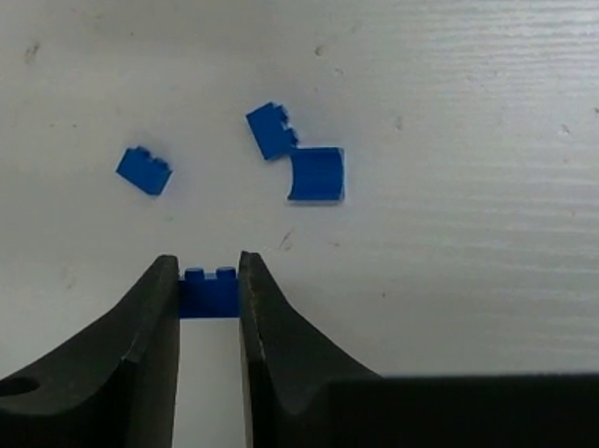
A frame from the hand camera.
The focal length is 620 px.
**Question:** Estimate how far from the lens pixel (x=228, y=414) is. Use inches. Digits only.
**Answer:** 8.1

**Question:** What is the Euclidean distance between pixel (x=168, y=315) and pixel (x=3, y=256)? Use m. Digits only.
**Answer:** 0.147

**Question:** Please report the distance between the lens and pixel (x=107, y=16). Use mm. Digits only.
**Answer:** 208

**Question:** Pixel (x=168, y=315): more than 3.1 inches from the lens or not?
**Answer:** yes

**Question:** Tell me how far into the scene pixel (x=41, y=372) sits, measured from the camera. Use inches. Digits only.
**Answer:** 3.0

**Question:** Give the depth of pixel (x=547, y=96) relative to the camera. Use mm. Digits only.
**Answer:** 175

